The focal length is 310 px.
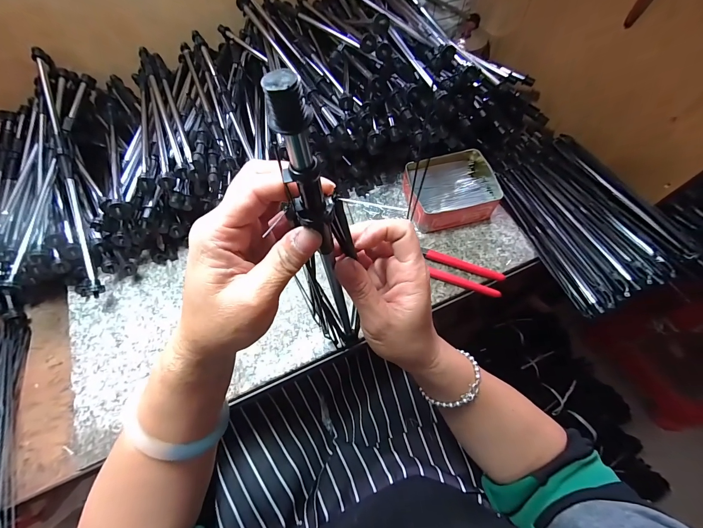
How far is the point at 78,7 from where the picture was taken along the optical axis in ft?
1.553

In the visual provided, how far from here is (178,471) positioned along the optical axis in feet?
0.700

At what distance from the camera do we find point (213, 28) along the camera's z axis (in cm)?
54.6

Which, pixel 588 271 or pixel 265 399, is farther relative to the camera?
pixel 265 399

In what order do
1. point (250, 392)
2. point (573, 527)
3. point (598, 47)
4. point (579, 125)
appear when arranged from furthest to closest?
point (579, 125) > point (598, 47) > point (250, 392) > point (573, 527)

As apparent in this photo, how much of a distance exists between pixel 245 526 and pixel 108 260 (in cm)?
41.0

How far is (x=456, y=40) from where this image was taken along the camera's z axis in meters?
0.605

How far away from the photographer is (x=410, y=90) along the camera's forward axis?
0.396 m

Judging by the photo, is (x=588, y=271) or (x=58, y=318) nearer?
(x=588, y=271)

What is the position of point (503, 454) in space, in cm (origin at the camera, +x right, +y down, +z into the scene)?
(13.4, 16.8, 27.3)

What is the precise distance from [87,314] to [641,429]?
5.621 feet

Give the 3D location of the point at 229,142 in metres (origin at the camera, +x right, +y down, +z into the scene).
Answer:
(-0.175, -0.174, 0.444)

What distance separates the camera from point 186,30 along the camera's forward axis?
1.771 ft

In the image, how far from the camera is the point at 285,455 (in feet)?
1.593

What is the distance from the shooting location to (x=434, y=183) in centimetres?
48.3

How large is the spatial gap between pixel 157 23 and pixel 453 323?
3.387 feet

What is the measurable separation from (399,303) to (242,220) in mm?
123

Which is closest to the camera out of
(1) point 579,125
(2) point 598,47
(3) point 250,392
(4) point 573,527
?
(4) point 573,527

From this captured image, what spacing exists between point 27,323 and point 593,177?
33.80 inches

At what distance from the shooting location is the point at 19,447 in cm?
38.1

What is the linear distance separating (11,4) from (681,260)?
0.968 metres

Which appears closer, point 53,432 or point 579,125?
point 53,432

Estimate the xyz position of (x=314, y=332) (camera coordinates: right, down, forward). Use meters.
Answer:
(-0.049, 0.090, 0.405)
